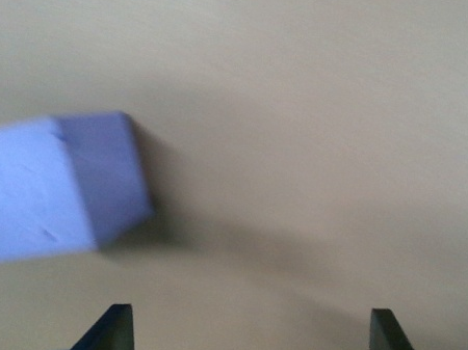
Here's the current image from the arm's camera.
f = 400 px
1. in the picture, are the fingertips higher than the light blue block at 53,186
no
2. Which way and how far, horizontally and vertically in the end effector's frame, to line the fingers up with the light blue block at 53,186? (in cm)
left by 8.8 cm and up by 5.6 cm
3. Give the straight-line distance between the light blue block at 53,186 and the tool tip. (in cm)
~10.5 cm
